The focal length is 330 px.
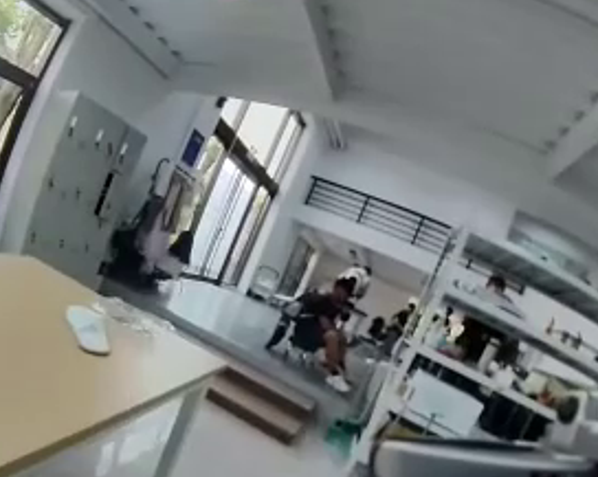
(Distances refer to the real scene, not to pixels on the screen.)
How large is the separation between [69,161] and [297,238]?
3.962 metres

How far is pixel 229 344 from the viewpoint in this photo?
2.872 meters

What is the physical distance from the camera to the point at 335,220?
18.571ft

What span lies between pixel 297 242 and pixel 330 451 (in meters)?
4.031

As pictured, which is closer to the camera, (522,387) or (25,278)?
(25,278)

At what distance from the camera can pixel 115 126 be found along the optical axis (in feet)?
8.690

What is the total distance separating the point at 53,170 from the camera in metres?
2.198

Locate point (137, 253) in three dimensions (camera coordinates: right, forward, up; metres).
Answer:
(-1.795, 3.461, -0.111)

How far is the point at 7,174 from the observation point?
7.450 ft

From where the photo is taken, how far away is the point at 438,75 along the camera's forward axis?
7.852ft

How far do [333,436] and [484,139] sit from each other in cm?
270.4

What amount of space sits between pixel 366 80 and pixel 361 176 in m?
2.981

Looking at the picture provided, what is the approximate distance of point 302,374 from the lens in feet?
9.361

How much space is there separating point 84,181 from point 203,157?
7.825 feet

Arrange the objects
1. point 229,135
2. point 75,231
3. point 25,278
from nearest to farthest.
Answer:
1. point 25,278
2. point 75,231
3. point 229,135

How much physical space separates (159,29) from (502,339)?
12.973 feet

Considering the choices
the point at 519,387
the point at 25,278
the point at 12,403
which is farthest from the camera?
the point at 519,387

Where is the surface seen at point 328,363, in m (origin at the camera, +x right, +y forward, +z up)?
(0.318, 3.103, -1.217)

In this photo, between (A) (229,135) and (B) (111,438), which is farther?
(A) (229,135)

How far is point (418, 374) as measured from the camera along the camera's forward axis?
193.0cm

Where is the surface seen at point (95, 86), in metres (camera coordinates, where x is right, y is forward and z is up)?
(-1.804, 2.758, 1.518)

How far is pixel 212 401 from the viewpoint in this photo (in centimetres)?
205.9

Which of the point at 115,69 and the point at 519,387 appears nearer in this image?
the point at 519,387
